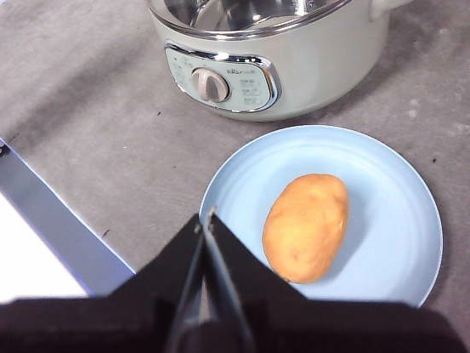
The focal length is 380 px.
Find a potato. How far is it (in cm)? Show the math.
Location: (306, 228)
Opposite edges: (270, 209), (341, 242)
Size in the image = sqrt((341 - 270)^2 + (242 - 209)^2) = 78 px
Real size ≈ 6.0 cm
Distance from the camera = focal length * real size / size in the image = 380 * 6.0 / 78 = 29.2 cm
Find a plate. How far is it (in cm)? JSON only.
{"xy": [402, 202], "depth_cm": 33.6}
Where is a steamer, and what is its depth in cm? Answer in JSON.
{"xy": [325, 65], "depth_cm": 34.5}
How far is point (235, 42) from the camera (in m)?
0.320
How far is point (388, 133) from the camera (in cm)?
38.1
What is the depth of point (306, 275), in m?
0.296
